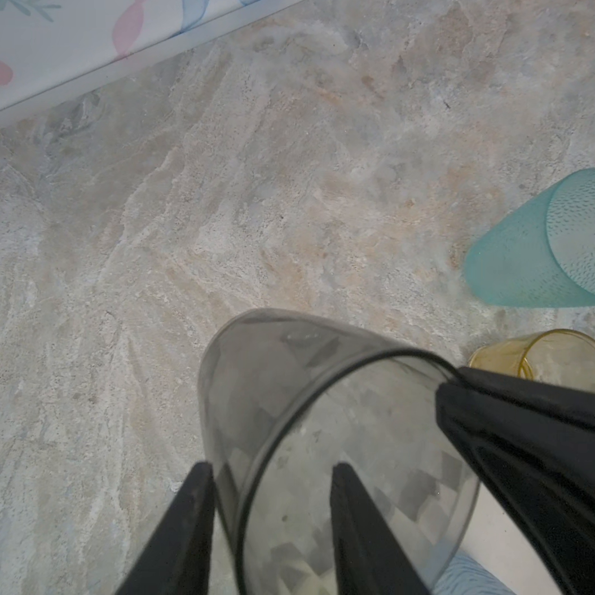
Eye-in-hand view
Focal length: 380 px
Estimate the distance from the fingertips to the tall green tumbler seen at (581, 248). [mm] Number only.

237

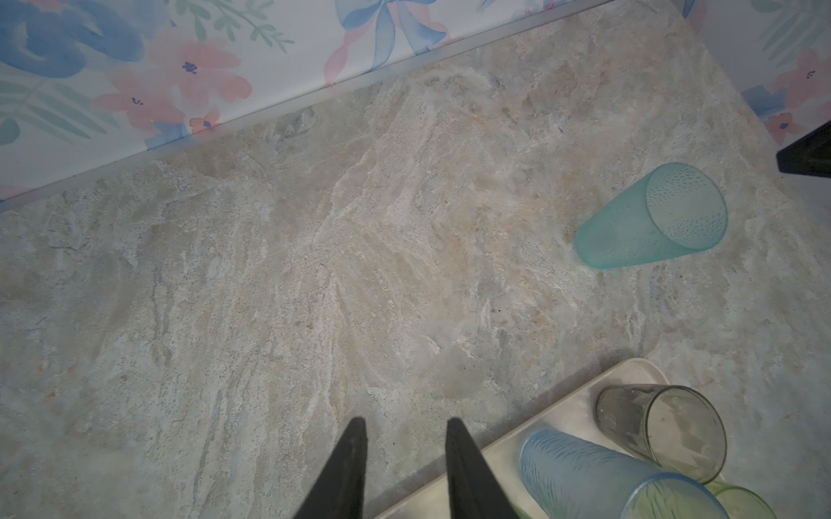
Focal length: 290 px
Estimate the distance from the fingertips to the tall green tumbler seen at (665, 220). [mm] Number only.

293

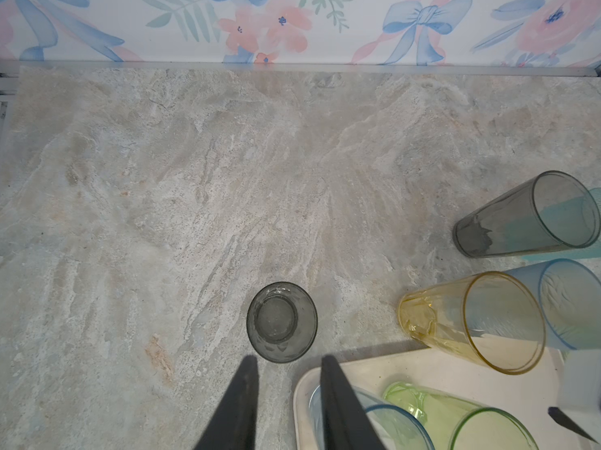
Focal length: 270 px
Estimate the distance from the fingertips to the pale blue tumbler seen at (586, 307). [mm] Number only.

365

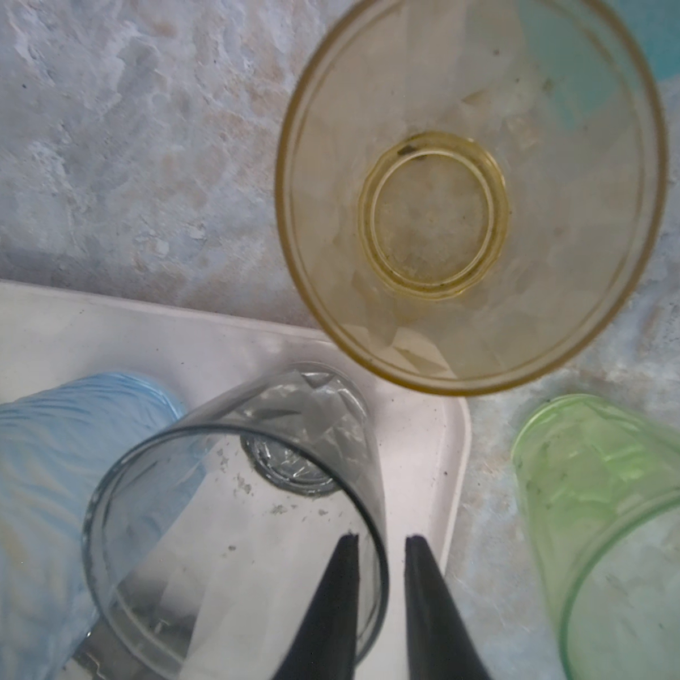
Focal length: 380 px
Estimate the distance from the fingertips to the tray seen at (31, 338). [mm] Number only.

176

